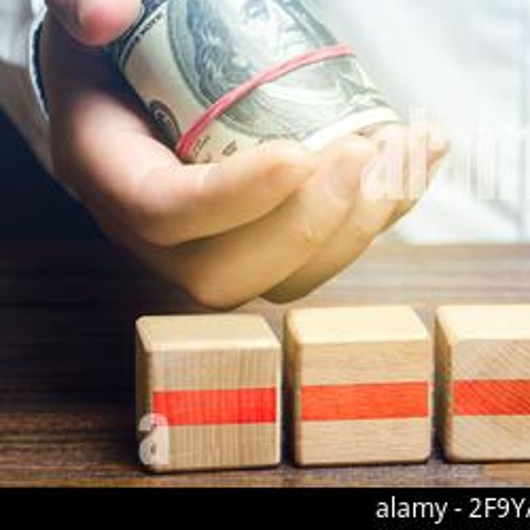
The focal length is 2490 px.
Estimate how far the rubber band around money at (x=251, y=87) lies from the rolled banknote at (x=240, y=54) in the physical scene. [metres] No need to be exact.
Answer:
Just about 0.01 metres.
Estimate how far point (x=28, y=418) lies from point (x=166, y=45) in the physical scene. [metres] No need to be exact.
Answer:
Just about 0.12 metres.
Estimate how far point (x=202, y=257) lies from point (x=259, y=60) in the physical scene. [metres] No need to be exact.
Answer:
Just about 0.06 metres.
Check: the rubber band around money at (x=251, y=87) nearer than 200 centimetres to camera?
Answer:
Yes.
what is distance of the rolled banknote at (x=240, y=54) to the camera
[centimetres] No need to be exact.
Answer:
Roughly 75 centimetres.
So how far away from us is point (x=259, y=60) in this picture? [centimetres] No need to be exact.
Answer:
The camera is 75 centimetres from point (x=259, y=60).
